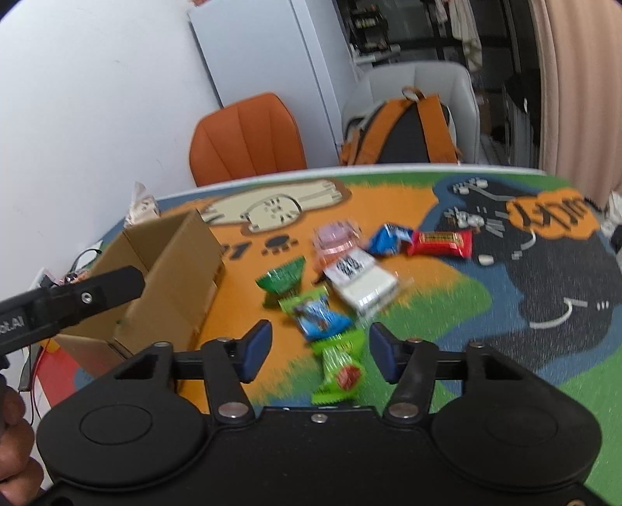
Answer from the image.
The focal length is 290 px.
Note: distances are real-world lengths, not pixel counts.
[INFO] pixel (203,81) to pixel (192,49) dist: 7.0 inches.
[INFO] pixel (206,41) depth: 37.5 inches.
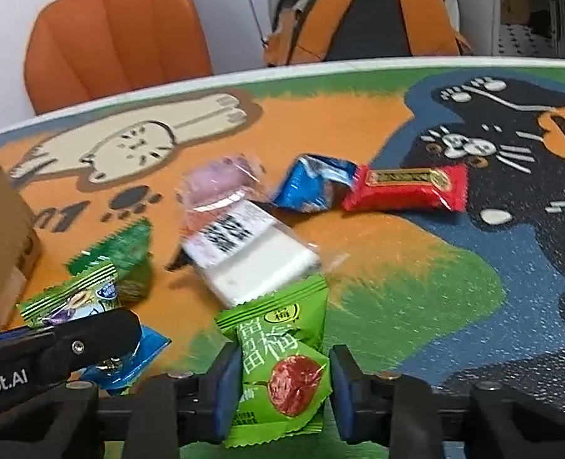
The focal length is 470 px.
[INFO] pixel (265,423) to pixel (443,20) dist: 26.1 inches.
[INFO] pixel (348,37) depth: 27.3 inches.
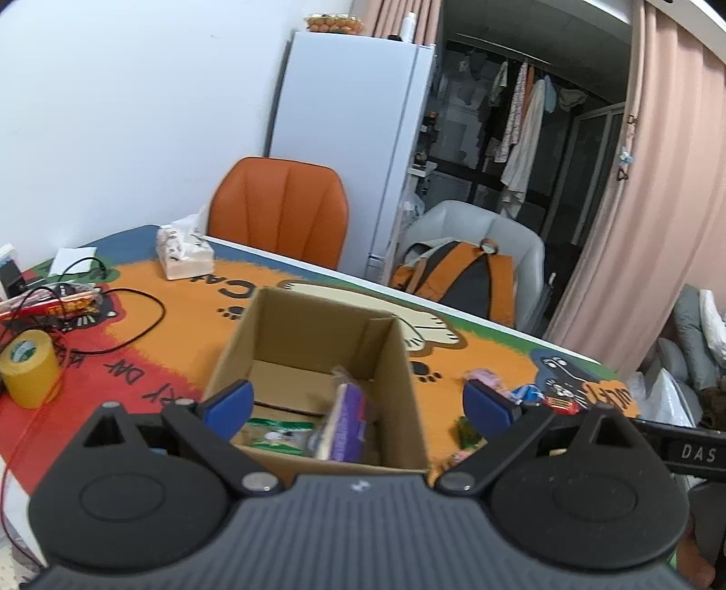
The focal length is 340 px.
[INFO] pixel (234,228) to pixel (242,174) dist: 7.5 inches.
[INFO] pixel (152,500) depth: 1.8 inches.
